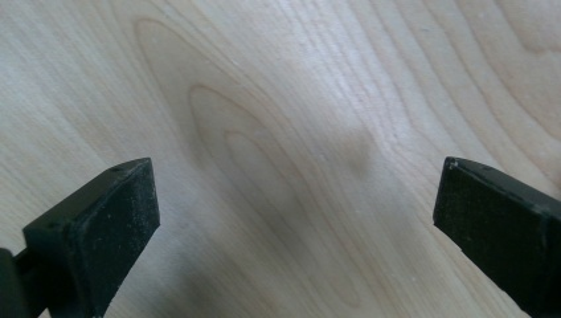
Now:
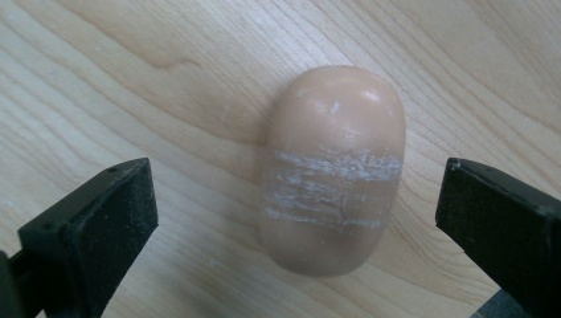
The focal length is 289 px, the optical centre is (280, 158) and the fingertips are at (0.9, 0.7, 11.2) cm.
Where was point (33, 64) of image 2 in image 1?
[412, 16]
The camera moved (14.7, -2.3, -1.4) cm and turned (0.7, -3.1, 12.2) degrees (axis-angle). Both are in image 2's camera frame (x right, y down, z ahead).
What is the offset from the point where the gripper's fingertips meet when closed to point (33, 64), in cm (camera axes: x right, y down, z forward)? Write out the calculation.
Match in image 1: (412, 16)
Lens distortion: small
With the camera's turn undone = (412, 16) rotated by (-0.7, 3.1, -12.2) degrees = (397, -10)
Parallax in x = 397 - 33 = 364 px
Pixels from centre = 397 - 280 = 117 px
Depth = (focal length * move right - pixels from centre * move ahead) / parallax = (289 * 14.7 - 117 * (-1.4)) / 364 = (4248.3 - (-163.8)) / 364 = 4412.1 / 364 = 12.1 cm
Right of the camera = (x - centre x) * depth / focal length = (33 - 280) * 12.1 / 289 = -10.3 cm
Down from the camera = (y - centre y) * depth / focal length = (64 - 158) * 12.1 / 289 = -3.9 cm
Offset = (right, down, depth) - fingertips = (-10.3, -3.9, 12.1) - (0.9, 0.7, 11.2) = (-11.2, -4.6, 0.9) cm
Between the fingers? no
